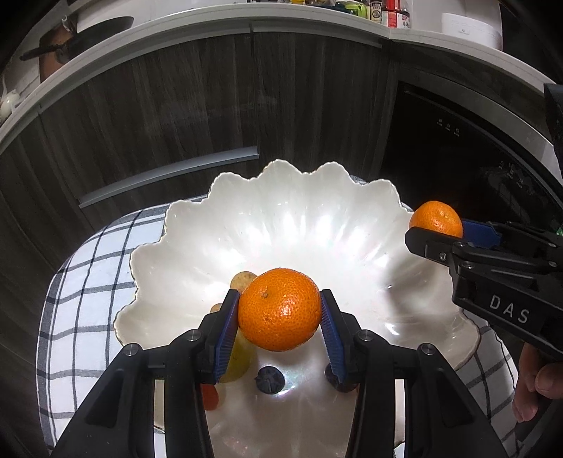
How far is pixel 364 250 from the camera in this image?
0.723 ft

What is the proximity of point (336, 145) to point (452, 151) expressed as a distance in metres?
0.344

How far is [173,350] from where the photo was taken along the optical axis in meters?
0.063

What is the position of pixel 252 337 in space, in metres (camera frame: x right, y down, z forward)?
(-0.013, 0.047, 0.097)

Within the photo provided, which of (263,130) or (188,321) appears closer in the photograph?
(188,321)

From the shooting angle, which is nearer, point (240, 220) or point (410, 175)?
point (240, 220)

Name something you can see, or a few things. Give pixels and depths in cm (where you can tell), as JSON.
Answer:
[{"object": "dark blueberry", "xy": [270, 379], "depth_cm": 13.5}, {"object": "blue-and-white checked cloth", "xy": [81, 282]}, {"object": "round orange mandarin", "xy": [280, 310], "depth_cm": 9.6}]

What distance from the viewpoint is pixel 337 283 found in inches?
8.15

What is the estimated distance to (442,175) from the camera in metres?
0.407

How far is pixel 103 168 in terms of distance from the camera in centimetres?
41.8

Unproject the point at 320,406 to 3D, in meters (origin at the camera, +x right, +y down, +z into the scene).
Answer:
(0.032, 0.127, 0.127)

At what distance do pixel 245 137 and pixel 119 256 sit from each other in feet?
1.367

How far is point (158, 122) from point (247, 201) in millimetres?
388

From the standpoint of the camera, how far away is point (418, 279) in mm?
173

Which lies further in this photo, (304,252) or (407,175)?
(407,175)

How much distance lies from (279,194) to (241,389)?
0.196 m

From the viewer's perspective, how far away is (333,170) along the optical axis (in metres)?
0.227

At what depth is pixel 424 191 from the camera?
486 mm
